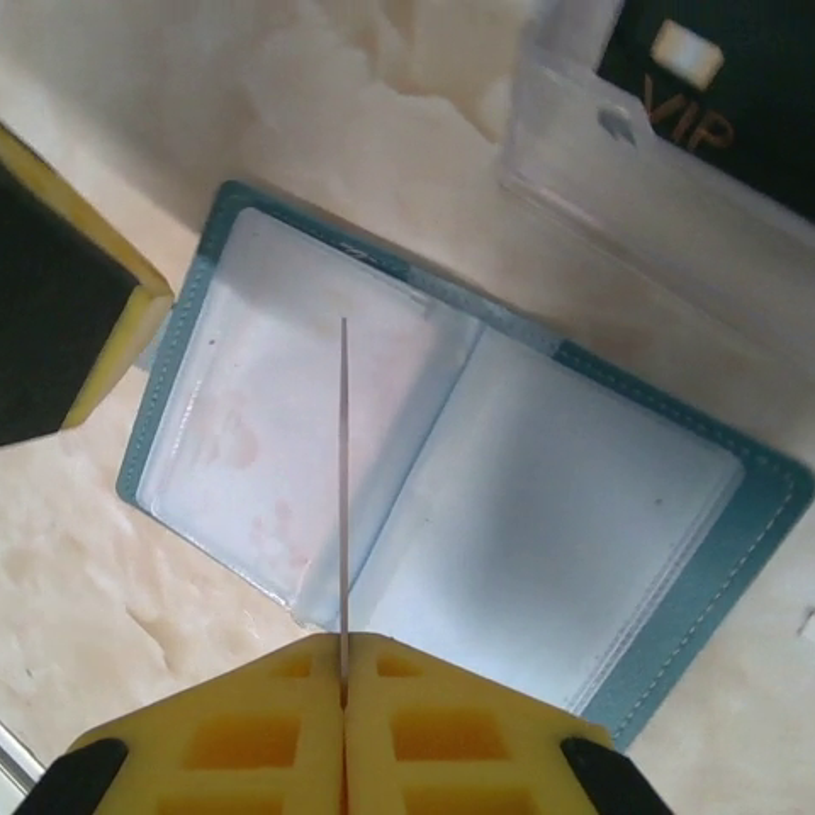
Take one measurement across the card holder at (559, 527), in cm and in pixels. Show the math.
True size ≈ 15.7 cm
Edge pixels: (160, 346), (721, 618)
Apparent size = sqrt((721 - 160)^2 + (618 - 346)^2) = 623 px
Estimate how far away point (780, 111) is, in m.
0.111
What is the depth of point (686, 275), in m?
0.148
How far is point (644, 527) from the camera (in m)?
0.147
